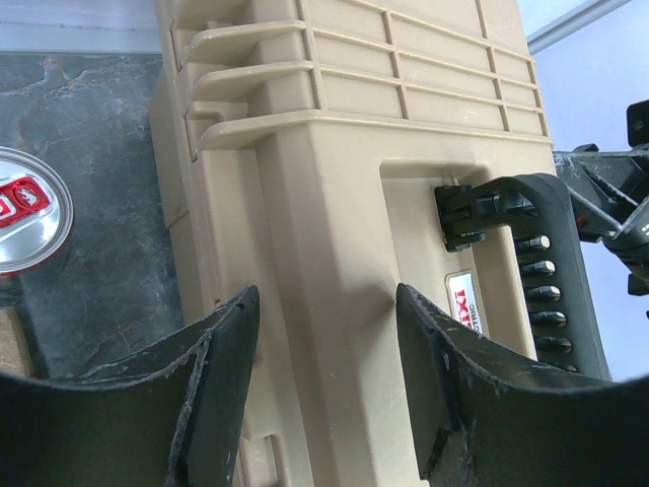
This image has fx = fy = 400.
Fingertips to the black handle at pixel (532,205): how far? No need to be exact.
93 millimeters.
